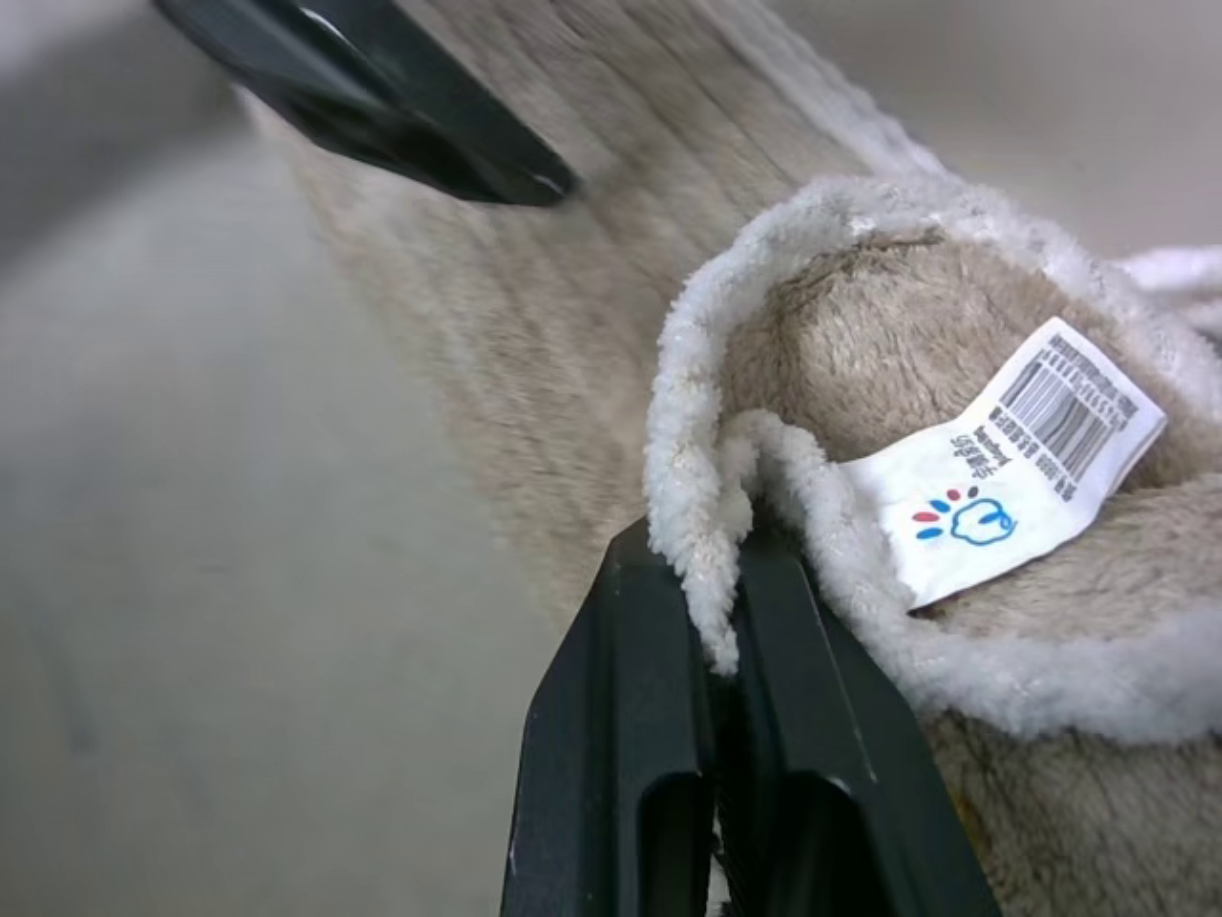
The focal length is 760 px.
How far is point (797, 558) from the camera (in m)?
0.076
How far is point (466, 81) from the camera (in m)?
0.093
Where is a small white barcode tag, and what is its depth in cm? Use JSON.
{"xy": [978, 495], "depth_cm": 9.0}
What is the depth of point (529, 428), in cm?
14.2
